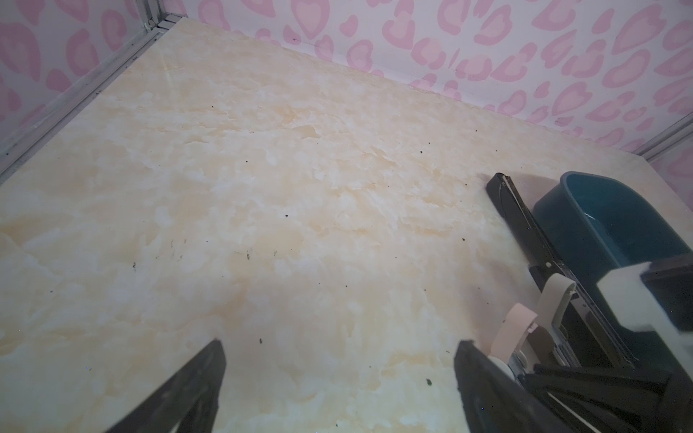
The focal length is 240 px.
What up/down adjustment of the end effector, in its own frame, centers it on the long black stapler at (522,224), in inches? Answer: 2.9 in down
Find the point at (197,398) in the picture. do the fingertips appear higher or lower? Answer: higher
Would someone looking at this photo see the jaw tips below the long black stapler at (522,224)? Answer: yes
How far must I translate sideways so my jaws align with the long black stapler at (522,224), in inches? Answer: 10.4 in right
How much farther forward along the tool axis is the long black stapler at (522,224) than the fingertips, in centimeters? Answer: 23.3 cm
